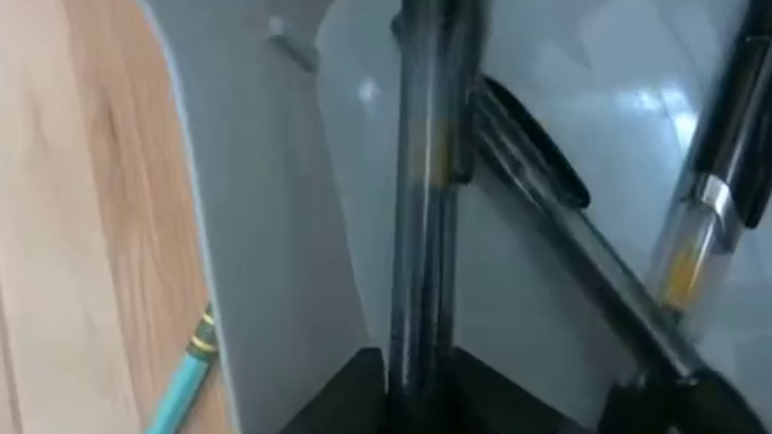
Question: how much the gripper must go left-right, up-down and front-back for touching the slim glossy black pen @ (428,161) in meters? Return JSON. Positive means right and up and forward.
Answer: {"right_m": 0.001, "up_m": 0.040, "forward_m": -0.008}

